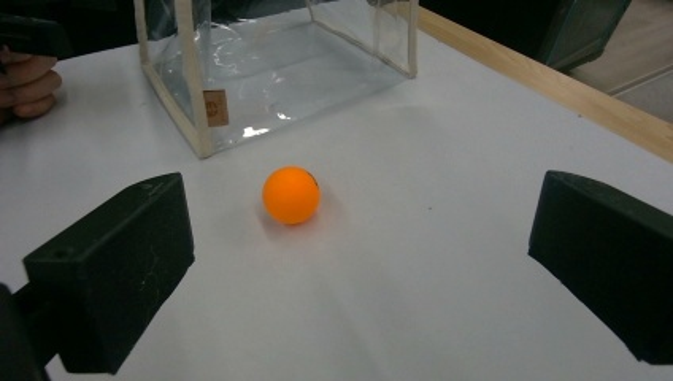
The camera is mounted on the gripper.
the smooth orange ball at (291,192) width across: 3.9cm
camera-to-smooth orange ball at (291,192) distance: 22.8cm
